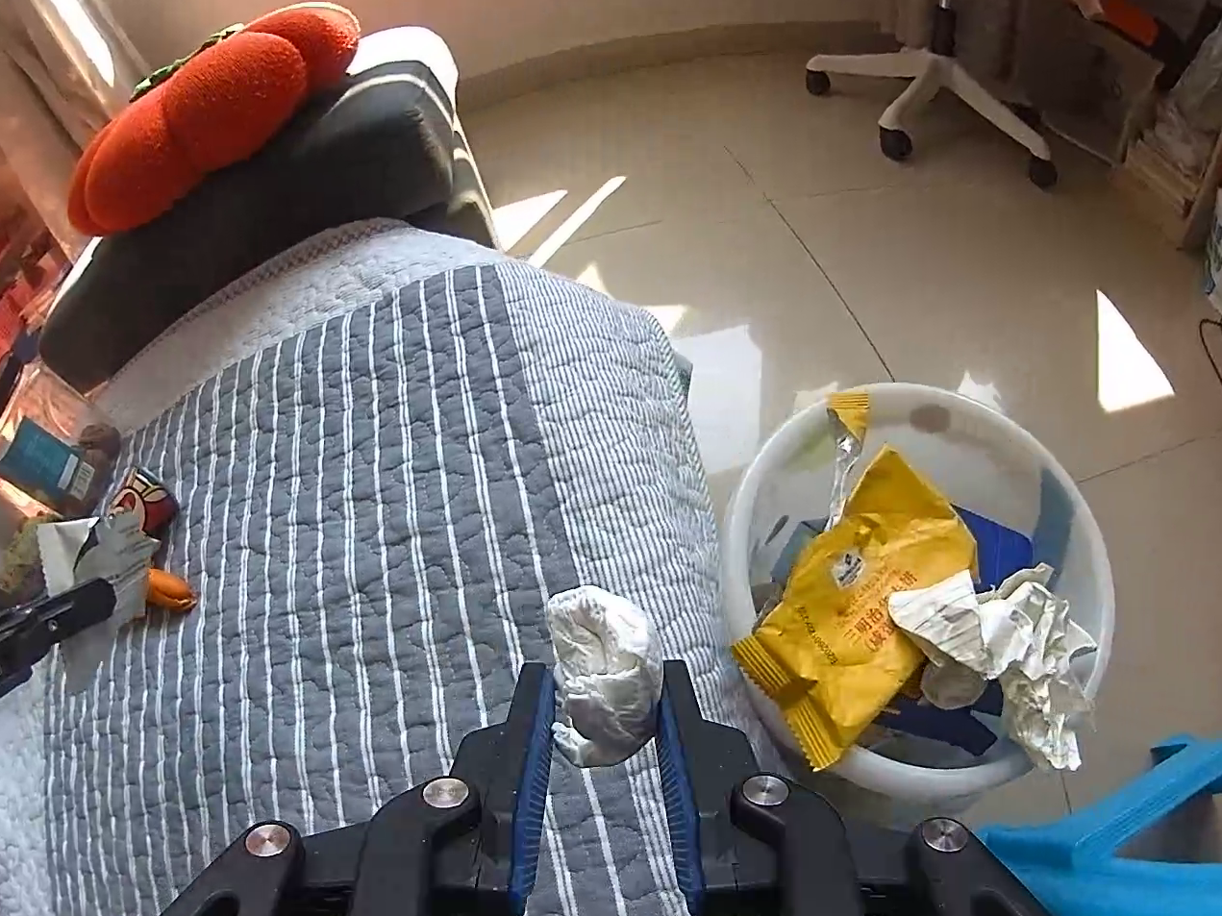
Q: To pick up the crumpled paper ball, how wide is it across?
A: Probably around 0.021m.
Q: What depth does the camera see the white bin at?
A: 0.218m, roughly.
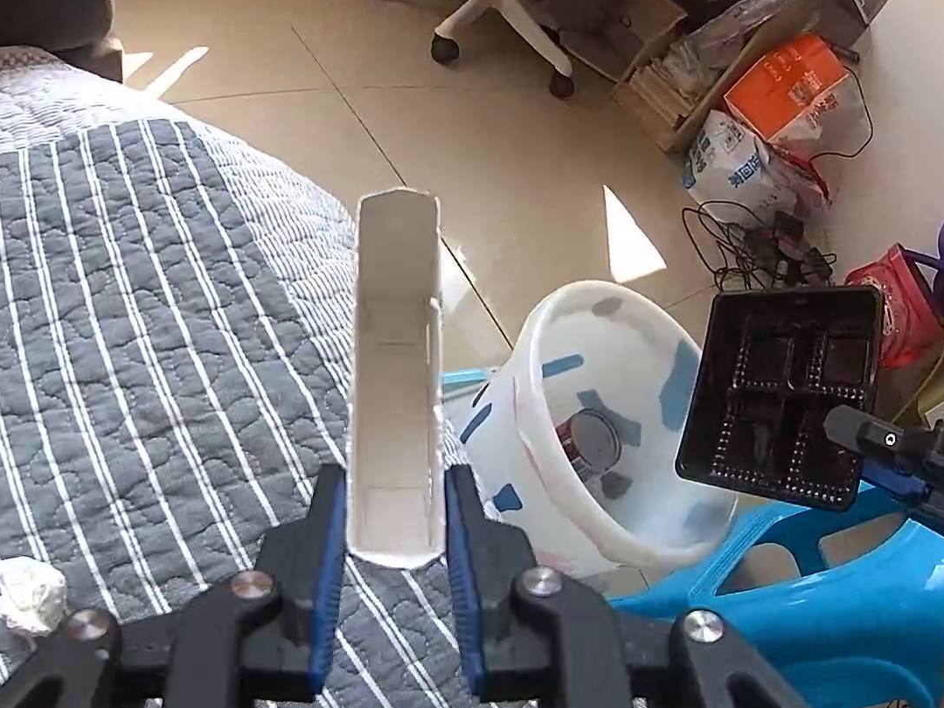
Q: To pick up the white carton, how wide is it across?
A: Probably around 0.020m.
Q: What depth does the camera see the small wad at?
A: 0.162m, roughly.
